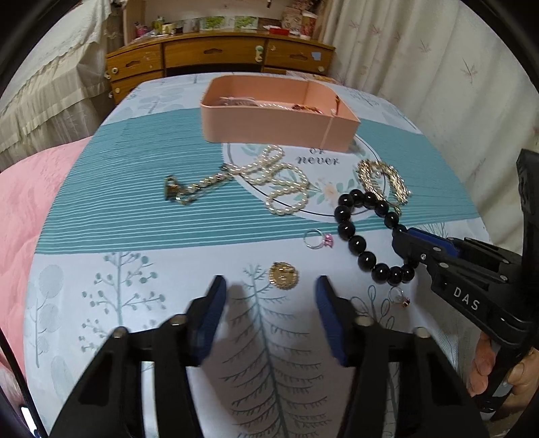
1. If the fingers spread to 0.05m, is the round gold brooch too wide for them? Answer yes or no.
no
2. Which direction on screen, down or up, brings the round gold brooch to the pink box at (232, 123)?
up
